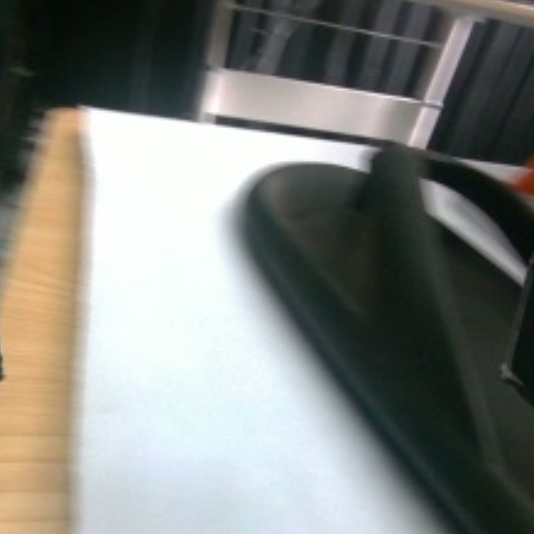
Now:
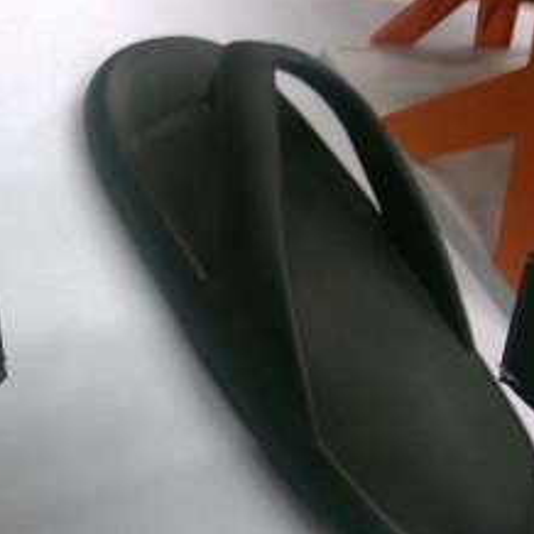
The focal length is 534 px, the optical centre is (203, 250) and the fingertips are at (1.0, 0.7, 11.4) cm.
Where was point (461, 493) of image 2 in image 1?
out of view
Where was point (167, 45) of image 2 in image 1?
[317, 168]
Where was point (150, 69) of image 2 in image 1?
[302, 180]
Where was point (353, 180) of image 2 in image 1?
[503, 269]
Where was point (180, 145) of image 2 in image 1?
[329, 235]
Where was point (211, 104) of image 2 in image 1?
[360, 210]
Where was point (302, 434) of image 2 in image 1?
[463, 452]
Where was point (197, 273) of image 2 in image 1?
[348, 308]
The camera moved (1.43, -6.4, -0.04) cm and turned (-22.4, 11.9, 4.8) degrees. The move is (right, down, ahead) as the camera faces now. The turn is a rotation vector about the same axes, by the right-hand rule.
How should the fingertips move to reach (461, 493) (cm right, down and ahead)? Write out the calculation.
In image 1: out of view, so can't triangulate
Depth ≈ 16.7 cm
Right of the camera ≈ 8.2 cm
Down from the camera ≈ 7.7 cm
Offset = (right, down, depth) - fingertips = (8.2, 7.7, 16.7) - (1.0, 0.7, 11.4) = (7.2, 7.0, 5.3) cm
Is that point where the fingertips would close? no
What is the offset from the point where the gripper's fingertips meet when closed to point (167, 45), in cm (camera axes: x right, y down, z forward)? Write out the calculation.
In image 1: (317, 168)
Lens distortion: small
Without the rotation = (317, 168) rotated by (22.4, -11.9, -4.8) degrees = (194, -74)
Parallax in y = -74 - 45 = -119 px
Pixels from centre = -74 - 250 = -324 px
Depth = (focal length · move down - pixels from centre · move ahead) / parallax = (534 · (-6.4) - (-324) · (-0.04)) / (-119) = (-3417.6 - 12.96) / (-119) = -3430.56 / (-119) = 28.8 cm
Right of the camera = (x - centre x) · depth / focal length = (167 - 203) · 28.8 / 534 = -1.9 cm
Down from the camera = (y - centre y) · depth / focal length = (45 - 250) · 28.8 / 534 = -11.1 cm
Offset = (right, down, depth) - fingertips = (-1.9, -11.1, 28.8) - (1.0, 0.7, 11.4) = (-2.9, -11.8, 17.4) cm
Is that point where the fingertips would close? no
